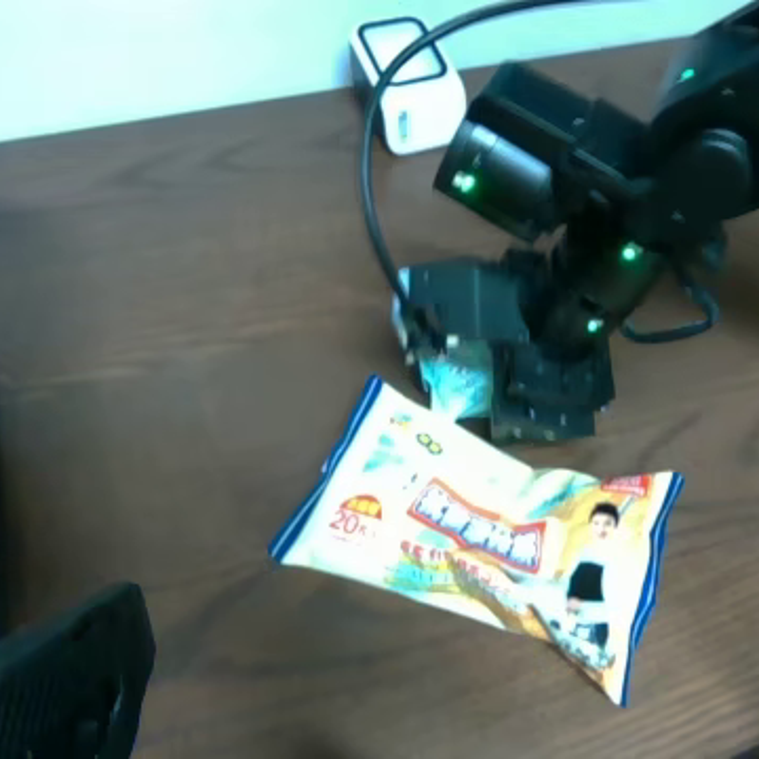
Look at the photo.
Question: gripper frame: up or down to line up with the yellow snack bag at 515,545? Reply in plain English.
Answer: For pointing at the yellow snack bag at 515,545, the required vertical shift in the gripper's own frame is down.

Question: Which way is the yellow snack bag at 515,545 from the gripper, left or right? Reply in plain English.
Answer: Going by the photo, right.

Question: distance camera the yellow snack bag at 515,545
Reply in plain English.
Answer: The camera is 414 mm from the yellow snack bag at 515,545.

